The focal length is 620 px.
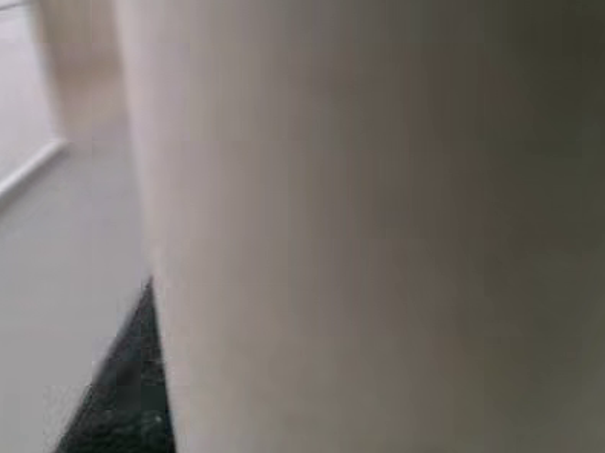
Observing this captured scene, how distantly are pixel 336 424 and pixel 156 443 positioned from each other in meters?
0.024

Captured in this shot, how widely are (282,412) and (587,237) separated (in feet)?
0.112

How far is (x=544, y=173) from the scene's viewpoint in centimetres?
5.2

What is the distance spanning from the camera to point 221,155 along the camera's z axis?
5.9 centimetres

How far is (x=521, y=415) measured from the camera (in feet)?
0.201

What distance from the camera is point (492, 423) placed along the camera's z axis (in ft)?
0.202

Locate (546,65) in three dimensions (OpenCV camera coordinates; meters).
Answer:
(0.020, -0.013, 0.050)

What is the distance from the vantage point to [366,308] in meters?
0.058

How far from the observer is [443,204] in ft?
0.177

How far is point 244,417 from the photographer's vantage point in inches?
2.62

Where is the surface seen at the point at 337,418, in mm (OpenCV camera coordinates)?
(3, 19, 63)

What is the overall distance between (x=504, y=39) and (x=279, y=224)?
2.5 cm

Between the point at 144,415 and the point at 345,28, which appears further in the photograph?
the point at 144,415

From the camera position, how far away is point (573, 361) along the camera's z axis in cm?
5.8

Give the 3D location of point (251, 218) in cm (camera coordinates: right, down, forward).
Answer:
(-0.5, -0.1, 5.9)

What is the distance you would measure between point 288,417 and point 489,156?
0.109 feet

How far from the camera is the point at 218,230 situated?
0.061 meters

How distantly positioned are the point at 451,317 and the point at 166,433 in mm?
39
